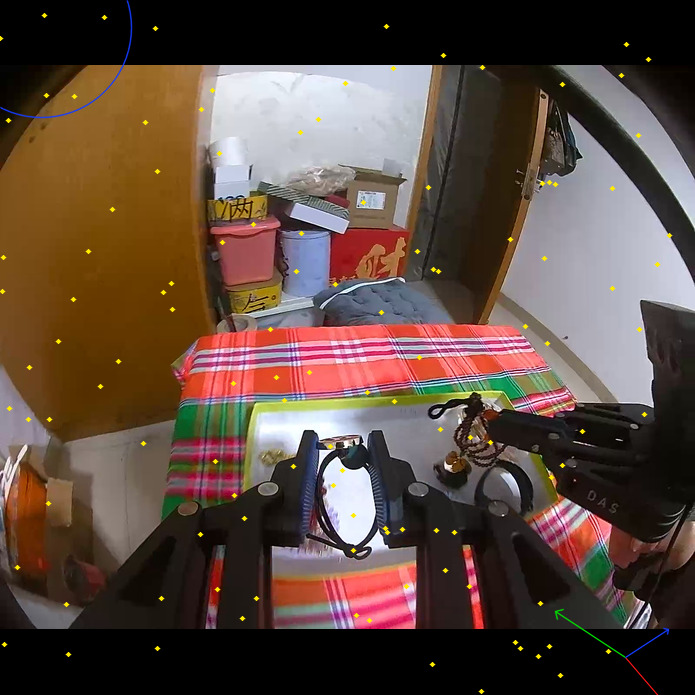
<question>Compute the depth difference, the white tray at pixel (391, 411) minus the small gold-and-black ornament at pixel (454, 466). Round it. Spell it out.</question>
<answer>Five centimetres.</answer>
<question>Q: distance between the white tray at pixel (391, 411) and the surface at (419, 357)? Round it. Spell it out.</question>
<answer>Twelve centimetres.</answer>
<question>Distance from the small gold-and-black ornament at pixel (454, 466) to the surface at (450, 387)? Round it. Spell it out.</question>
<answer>Thirteen centimetres.</answer>
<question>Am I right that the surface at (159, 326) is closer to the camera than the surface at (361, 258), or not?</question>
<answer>Yes.</answer>
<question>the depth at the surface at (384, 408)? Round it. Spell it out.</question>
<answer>Twenty-six centimetres.</answer>
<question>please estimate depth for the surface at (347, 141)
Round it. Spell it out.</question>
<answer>Eighty-one centimetres.</answer>
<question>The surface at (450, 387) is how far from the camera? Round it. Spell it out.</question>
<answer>Thirty-two centimetres.</answer>
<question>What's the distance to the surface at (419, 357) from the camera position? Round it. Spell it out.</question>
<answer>Thirty-six centimetres.</answer>
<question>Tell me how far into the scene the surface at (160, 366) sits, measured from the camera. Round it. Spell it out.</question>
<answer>Sixty-one centimetres.</answer>
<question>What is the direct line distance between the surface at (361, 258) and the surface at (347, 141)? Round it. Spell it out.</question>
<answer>Fifty-five centimetres.</answer>
